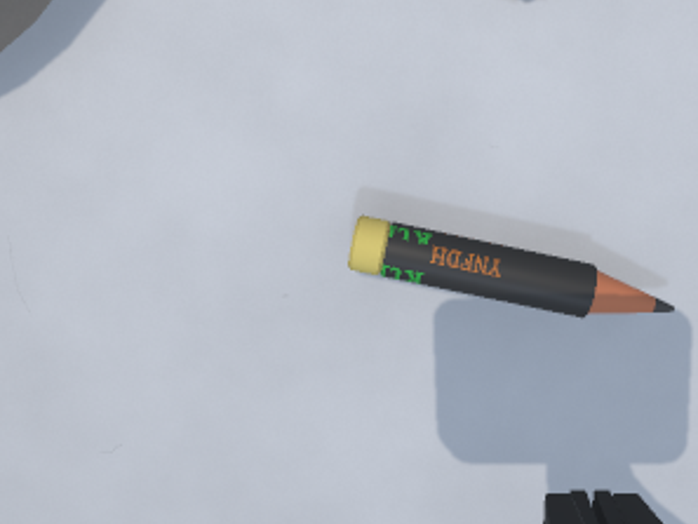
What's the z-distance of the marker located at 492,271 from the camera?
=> around 20.1 cm
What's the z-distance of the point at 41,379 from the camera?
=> around 24.2 cm
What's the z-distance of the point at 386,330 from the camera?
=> around 22.5 cm
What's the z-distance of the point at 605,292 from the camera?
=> around 20.1 cm
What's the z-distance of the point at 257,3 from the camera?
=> around 20.6 cm
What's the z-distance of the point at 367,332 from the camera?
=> around 22.6 cm
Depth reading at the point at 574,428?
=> around 22.7 cm
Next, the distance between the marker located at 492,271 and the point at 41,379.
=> around 14.5 cm
